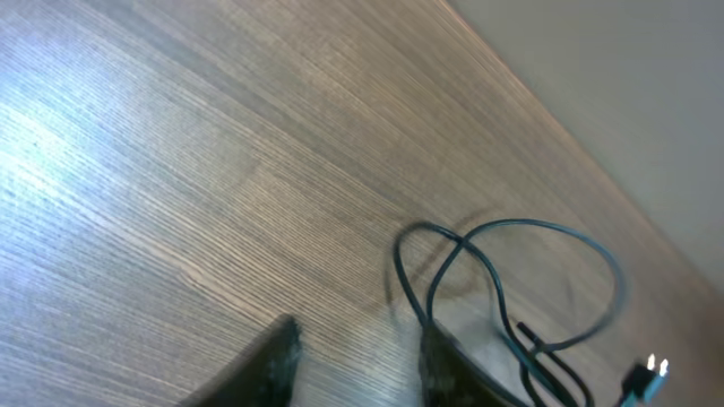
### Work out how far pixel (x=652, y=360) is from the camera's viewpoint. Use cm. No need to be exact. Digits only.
49

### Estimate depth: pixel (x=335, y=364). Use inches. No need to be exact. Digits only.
11

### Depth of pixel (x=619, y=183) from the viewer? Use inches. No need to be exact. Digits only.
20

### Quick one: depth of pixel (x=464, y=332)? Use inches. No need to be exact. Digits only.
14

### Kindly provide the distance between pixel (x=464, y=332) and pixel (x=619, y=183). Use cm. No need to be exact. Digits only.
35

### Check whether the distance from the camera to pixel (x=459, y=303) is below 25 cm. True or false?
False

